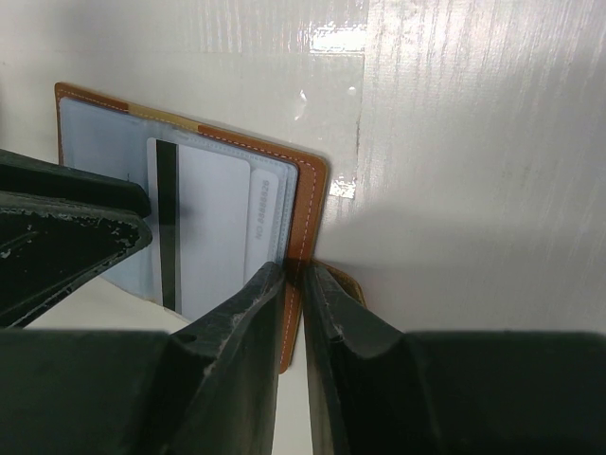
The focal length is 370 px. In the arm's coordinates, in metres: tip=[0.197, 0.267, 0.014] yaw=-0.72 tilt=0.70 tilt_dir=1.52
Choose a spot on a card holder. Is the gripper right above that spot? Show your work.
Card holder: pixel (110, 136)
Spot straight below the gripper: (302, 265)
Offset right in the picture ≈ -0.095 m
Offset up in the picture ≈ 0.047 m
Picture right, in the arm's axes = (cos(yaw), sin(yaw)) = (cos(-0.72), sin(-0.72)) = (0.752, -0.659)
Picture up, in the arm's axes = (-sin(yaw), cos(yaw)) = (0.659, 0.752)
Move = offset right * picture right + offset up * picture up = -0.095 * (0.752, -0.659) + 0.047 * (0.659, 0.752) = (-0.040, 0.098) m
New position = tip + move = (0.197, 0.267) + (-0.040, 0.098) = (0.157, 0.365) m
Length of the move = sqrt((-0.040)^2 + 0.098^2) = 0.106 m
Lined up (within 0.02 m)? 0.106 >= 0.02, so no
